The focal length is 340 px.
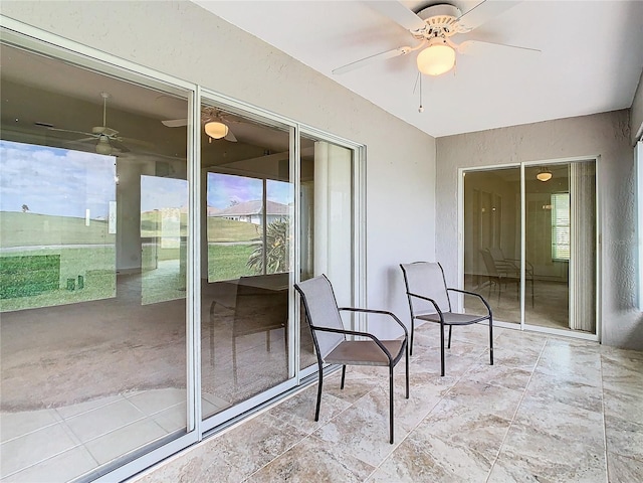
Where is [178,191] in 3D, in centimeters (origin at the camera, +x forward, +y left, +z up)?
(350, 148, 51)

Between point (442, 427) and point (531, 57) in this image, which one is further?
point (531, 57)

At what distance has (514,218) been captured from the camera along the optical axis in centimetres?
445

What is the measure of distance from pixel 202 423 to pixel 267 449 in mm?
447

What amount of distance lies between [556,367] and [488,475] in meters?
1.90

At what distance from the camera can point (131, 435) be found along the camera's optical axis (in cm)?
203

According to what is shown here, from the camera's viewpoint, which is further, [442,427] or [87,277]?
[87,277]

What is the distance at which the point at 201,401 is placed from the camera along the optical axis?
213cm

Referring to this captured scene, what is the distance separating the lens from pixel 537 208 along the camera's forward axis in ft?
14.1

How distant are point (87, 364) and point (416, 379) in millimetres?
3018

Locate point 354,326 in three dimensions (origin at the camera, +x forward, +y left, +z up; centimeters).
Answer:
(337, -32, -84)

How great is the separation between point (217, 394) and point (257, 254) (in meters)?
1.20

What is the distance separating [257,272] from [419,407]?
5.69ft

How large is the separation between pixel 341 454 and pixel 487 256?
12.2ft

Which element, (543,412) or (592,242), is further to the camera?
(592,242)

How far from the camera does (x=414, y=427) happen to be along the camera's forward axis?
85.2 inches

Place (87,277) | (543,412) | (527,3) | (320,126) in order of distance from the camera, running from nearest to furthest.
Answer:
(527,3)
(543,412)
(320,126)
(87,277)

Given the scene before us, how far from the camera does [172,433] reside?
1991mm

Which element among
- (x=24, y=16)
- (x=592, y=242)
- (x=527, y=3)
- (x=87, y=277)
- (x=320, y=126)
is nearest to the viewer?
(x=24, y=16)

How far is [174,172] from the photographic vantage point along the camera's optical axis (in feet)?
14.0

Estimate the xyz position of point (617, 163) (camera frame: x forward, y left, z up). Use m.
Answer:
(3.70, -3.23, 0.85)

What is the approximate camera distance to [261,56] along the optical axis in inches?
92.8

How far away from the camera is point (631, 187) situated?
3613mm
